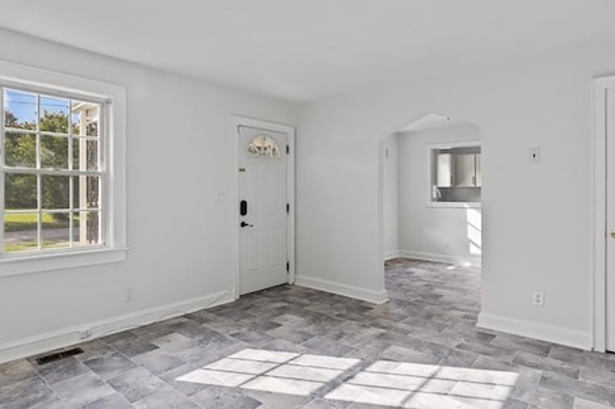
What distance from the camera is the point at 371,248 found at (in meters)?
4.93

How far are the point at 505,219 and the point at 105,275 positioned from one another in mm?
3779

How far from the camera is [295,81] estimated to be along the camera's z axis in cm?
452

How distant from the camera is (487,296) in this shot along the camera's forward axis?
3966 mm

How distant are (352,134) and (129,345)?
10.9ft

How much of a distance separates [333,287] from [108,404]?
10.4ft

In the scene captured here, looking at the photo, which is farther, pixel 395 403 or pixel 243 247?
pixel 243 247

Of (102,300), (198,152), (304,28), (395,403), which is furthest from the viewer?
(198,152)

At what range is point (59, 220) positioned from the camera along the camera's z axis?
350cm

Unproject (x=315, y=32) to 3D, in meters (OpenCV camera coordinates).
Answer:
(0.06, -1.34, 3.13)

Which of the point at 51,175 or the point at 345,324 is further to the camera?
the point at 345,324

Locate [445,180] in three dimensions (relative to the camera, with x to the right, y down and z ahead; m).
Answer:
(2.62, -0.47, 7.71)

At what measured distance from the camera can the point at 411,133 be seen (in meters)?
7.89

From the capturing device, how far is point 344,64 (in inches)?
155

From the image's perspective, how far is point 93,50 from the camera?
3.52 m

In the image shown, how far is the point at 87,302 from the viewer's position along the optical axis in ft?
11.9

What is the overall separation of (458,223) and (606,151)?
164 inches

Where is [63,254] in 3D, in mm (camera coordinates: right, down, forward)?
(-2071, 426, 3458)

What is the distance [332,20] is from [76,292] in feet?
10.2

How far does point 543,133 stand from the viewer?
3.60 meters

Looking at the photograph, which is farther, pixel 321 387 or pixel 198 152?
pixel 198 152

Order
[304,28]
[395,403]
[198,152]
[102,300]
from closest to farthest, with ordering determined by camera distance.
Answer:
1. [395,403]
2. [304,28]
3. [102,300]
4. [198,152]

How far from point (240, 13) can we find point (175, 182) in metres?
2.05
